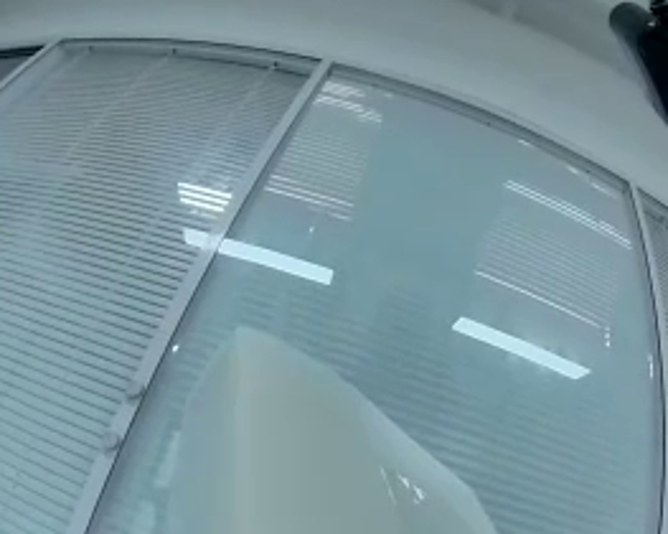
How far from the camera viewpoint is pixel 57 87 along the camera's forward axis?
1129 mm

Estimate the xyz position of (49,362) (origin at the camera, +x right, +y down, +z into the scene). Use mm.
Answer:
(-520, 142, 578)

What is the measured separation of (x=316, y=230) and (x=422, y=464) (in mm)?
513

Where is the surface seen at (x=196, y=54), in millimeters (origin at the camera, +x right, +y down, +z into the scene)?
(-440, -750, 1282)

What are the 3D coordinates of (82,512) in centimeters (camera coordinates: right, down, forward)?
(-38.7, 34.9, 42.2)

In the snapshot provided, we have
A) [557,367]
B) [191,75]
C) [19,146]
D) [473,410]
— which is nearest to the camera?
[473,410]

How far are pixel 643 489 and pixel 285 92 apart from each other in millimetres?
1351

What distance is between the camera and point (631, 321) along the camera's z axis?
848 mm

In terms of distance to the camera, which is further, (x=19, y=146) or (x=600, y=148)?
(x=600, y=148)

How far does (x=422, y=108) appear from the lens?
120.2 cm

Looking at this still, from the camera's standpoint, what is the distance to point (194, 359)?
2.045 feet

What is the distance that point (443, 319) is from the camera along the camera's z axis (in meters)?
0.748

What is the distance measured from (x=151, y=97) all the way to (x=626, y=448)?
1502 millimetres

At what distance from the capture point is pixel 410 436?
596 mm

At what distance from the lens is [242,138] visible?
1.011 metres

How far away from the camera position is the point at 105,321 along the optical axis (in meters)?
0.644

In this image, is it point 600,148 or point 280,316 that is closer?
point 280,316

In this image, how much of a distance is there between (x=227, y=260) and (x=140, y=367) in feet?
0.899

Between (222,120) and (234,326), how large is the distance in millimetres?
647

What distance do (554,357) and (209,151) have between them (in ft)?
3.028

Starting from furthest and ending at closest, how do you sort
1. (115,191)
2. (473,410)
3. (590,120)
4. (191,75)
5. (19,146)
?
(590,120) > (191,75) > (19,146) > (115,191) > (473,410)

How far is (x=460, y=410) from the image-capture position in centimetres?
63.7
